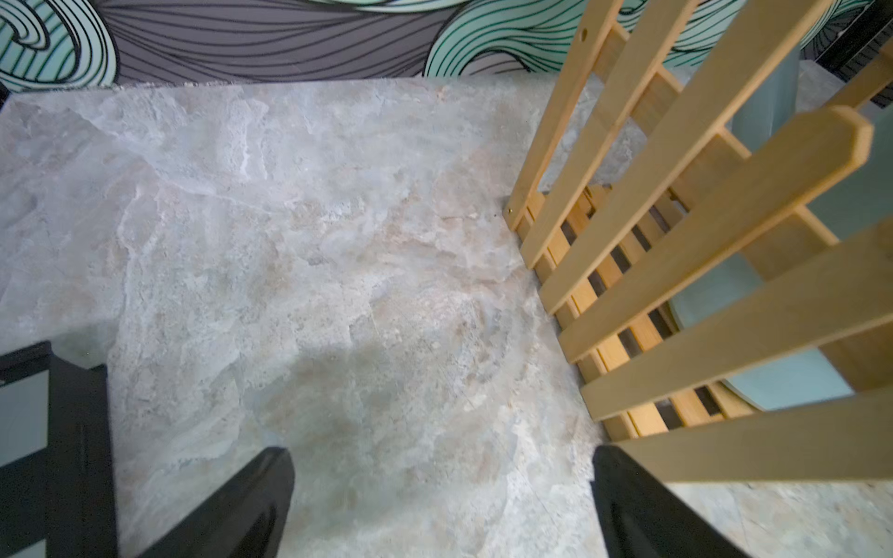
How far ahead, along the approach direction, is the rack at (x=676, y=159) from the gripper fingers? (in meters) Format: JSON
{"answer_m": 0.07}
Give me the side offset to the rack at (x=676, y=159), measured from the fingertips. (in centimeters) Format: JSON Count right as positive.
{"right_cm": 9}
